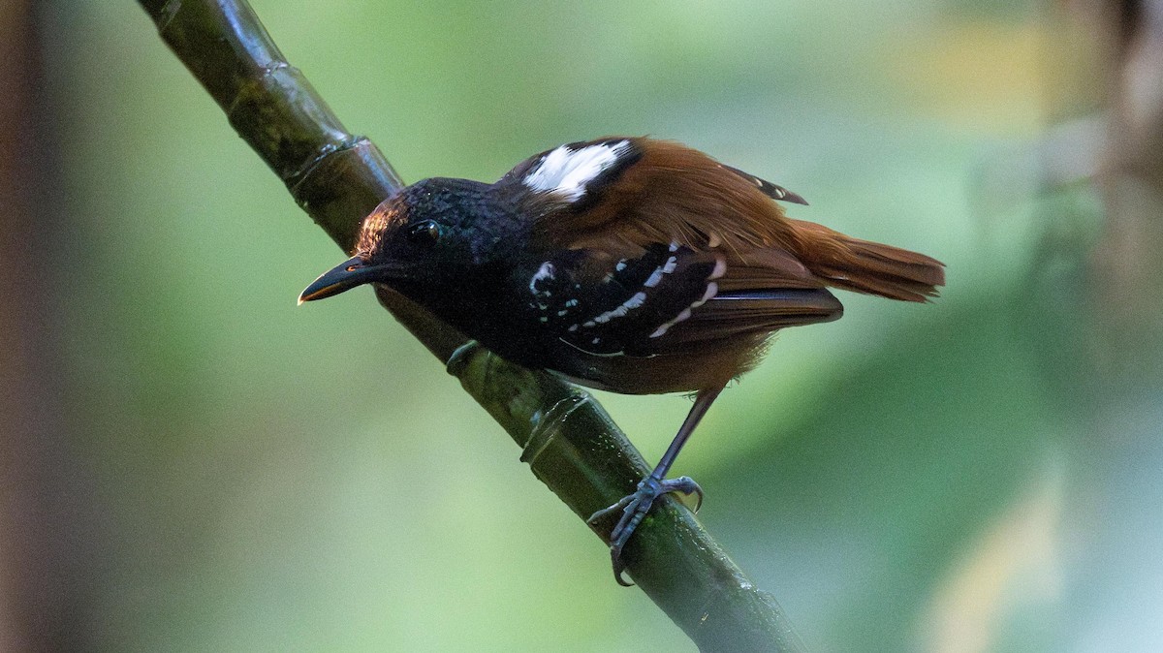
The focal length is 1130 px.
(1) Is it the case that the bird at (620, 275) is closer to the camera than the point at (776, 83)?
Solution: Yes.
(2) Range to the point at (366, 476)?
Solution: 30.5 cm.
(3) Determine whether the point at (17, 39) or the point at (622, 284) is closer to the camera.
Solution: The point at (622, 284).
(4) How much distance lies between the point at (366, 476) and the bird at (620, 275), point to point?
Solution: 12.1 cm.
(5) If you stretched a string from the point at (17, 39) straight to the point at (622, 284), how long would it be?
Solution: 17.3 cm.
